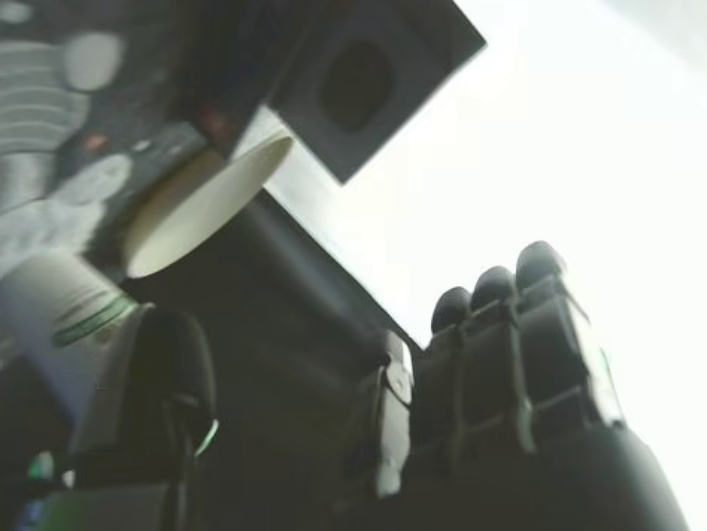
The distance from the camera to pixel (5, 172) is 17.7cm.
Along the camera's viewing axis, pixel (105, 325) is 25.7cm out.
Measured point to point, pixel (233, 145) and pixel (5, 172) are 10.6cm apart.
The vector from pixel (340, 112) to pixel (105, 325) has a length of 17.0cm.
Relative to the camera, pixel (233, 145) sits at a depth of 25.3cm.
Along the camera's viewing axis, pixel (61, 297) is 25.7cm out.
